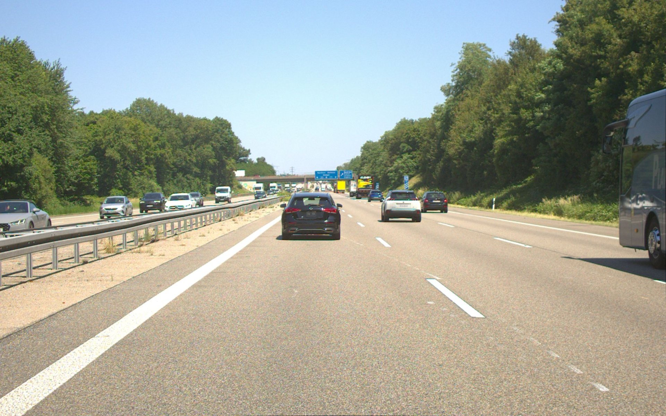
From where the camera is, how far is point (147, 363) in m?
10.1

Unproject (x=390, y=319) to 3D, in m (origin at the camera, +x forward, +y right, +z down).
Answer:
(13.64, 0.69, 1.32)

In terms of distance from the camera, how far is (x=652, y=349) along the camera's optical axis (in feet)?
36.2

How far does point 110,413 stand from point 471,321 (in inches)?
248

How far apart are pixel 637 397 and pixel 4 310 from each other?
819 cm

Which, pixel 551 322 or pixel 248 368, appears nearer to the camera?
pixel 248 368

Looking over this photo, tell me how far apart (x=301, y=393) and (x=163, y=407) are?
1076mm

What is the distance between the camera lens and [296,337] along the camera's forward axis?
1184 centimetres

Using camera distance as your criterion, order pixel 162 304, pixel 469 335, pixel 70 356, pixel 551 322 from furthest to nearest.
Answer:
pixel 162 304, pixel 551 322, pixel 469 335, pixel 70 356

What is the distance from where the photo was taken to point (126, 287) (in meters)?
17.5

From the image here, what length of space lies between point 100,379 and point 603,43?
6937 centimetres

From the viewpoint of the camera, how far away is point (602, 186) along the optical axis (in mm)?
72787

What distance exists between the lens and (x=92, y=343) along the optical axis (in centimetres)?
1126

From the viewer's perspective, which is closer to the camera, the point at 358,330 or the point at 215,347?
the point at 215,347

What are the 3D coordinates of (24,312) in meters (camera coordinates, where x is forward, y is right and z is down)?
(13.78, -3.55, 1.25)

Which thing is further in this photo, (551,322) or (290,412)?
(551,322)

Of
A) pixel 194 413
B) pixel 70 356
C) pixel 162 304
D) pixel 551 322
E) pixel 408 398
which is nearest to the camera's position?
pixel 194 413

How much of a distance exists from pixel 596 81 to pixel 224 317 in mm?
67855

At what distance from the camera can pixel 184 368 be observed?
32.2 ft

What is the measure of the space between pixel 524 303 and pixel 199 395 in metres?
7.70

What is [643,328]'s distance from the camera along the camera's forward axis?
12.7 m

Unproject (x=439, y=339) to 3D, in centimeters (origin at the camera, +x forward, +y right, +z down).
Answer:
(1161, 106, 132)

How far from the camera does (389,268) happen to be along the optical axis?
2165cm
